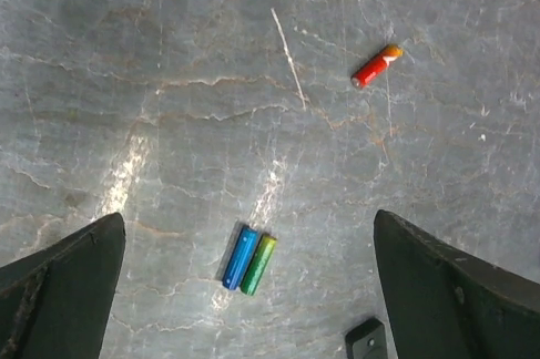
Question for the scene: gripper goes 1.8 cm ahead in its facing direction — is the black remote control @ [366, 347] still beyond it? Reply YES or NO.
YES
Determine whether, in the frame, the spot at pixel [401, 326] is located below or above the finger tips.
below
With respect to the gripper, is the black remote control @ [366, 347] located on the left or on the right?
right
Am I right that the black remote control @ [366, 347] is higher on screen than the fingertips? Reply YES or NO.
NO
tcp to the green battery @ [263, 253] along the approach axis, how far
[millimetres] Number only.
65
